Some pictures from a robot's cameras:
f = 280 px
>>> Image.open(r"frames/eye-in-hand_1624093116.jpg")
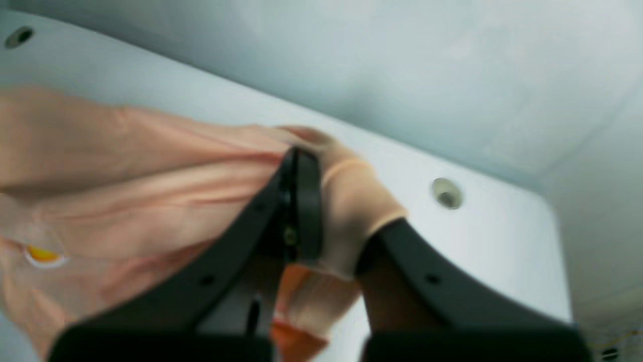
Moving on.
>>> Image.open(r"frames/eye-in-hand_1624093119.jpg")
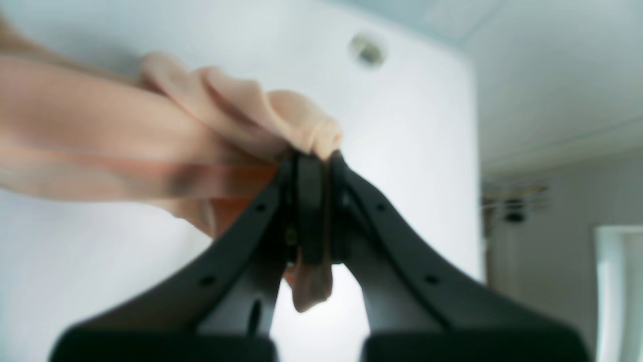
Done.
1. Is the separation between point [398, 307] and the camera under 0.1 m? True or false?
true
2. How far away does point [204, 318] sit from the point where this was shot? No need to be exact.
approximately 0.05 m
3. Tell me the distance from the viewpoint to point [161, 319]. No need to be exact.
approximately 0.05 m
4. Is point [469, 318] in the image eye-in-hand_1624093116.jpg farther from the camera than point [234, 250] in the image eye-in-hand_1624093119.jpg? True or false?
false
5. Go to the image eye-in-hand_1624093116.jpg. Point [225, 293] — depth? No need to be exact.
approximately 0.06 m
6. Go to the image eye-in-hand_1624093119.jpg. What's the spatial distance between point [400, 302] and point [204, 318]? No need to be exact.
approximately 0.04 m
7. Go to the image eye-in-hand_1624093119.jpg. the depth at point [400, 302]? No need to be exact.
approximately 0.06 m
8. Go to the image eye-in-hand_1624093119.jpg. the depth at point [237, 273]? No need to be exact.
approximately 0.06 m
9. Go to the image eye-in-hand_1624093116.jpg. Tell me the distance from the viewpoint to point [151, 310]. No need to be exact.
approximately 0.05 m
